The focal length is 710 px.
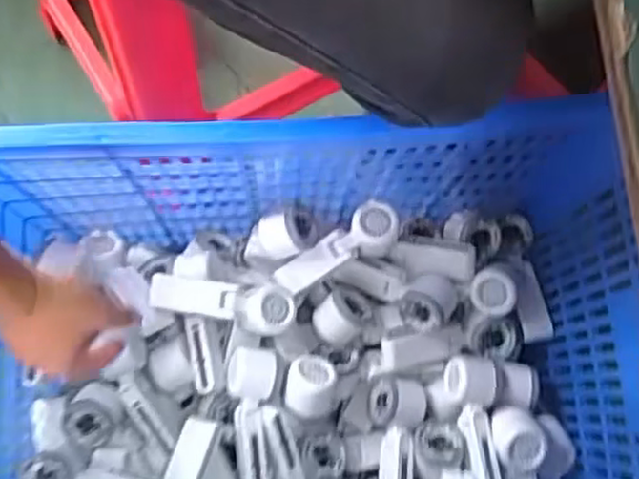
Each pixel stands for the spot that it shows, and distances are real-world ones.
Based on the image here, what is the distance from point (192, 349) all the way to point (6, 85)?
0.540 meters

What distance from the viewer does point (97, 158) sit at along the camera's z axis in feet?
2.101

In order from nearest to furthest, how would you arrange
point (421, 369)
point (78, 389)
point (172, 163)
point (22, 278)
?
point (22, 278) → point (172, 163) → point (78, 389) → point (421, 369)

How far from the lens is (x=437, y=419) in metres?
0.844

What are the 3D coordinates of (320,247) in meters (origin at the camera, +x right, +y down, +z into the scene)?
(0.002, 0.010, 0.840)

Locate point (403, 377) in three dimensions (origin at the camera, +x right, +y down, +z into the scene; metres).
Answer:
(0.102, 0.167, 0.857)

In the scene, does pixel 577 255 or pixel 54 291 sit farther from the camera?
pixel 577 255

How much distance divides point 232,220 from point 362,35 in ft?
1.585

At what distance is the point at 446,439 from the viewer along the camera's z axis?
2.732 ft

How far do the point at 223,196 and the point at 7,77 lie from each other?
49.1 cm

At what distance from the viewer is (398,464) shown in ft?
2.708

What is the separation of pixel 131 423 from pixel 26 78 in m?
0.580

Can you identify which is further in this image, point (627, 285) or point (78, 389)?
point (78, 389)

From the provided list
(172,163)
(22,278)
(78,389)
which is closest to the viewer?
(22,278)

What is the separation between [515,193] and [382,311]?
215mm

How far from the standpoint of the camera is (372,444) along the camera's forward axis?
2.803 ft

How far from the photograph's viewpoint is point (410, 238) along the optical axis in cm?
89.0

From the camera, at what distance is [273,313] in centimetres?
81.4

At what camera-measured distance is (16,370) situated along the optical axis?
74.8 centimetres

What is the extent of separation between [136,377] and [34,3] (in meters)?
0.654

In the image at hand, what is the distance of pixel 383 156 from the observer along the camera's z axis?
0.673 m

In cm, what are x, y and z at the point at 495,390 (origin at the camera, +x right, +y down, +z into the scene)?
(20.9, 17.9, 84.1)

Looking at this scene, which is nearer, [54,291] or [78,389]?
[54,291]
